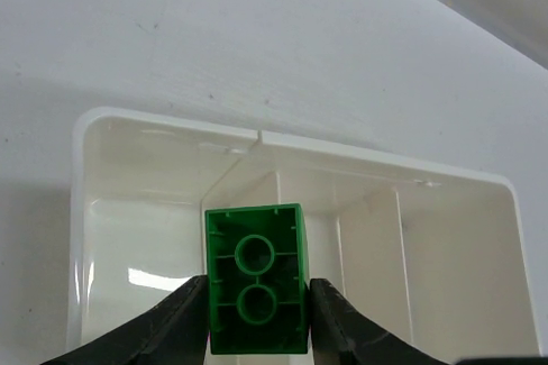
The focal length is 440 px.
Euclidean distance, fingertips → the white three-compartment tray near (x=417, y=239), in centimeters? Answer in a sentence.
=> Measured from the fingertips, the white three-compartment tray is 24.3 cm away.
whats the distance to the green block near (x=254, y=244) from the gripper fingers
I need it in centimeters. Answer in a sentence.
=> The Euclidean distance from the gripper fingertips to the green block near (x=254, y=244) is 1.6 cm.
